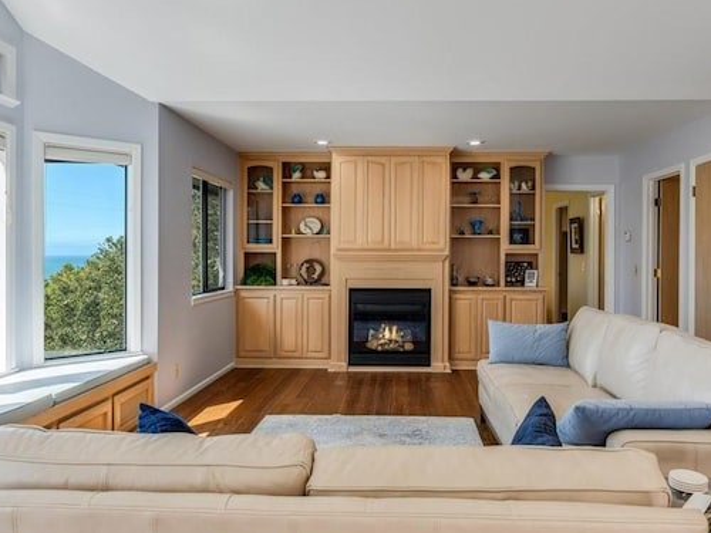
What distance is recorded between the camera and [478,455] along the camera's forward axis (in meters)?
1.04

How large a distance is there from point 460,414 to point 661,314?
260 centimetres

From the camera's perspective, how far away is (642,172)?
471cm

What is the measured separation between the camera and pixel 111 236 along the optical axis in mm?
3614

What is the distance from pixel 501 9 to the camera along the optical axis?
2.60m

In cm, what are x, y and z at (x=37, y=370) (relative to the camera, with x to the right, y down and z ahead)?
(-206, 67, 317)

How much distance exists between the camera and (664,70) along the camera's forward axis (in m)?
2.97

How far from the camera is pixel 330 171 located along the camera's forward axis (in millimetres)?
5468

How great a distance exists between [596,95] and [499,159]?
1.89 metres

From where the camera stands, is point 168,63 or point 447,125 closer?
point 168,63

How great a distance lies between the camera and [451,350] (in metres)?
5.11

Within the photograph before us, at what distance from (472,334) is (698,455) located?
11.4 ft

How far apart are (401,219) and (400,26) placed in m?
2.45

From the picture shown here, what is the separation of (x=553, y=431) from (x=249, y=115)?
3.44 meters

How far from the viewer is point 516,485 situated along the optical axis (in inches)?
37.8

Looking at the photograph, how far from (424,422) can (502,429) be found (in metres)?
0.96

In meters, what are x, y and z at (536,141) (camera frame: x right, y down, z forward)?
(1.89, -1.30, 4.63)

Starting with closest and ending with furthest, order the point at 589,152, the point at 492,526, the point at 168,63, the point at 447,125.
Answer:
the point at 492,526, the point at 168,63, the point at 447,125, the point at 589,152

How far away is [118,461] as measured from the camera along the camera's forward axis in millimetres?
1073

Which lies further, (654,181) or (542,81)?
(654,181)

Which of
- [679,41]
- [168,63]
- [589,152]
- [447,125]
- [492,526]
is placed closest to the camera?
[492,526]

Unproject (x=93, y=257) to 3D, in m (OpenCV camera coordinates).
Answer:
(-1.92, -0.07, 3.53)
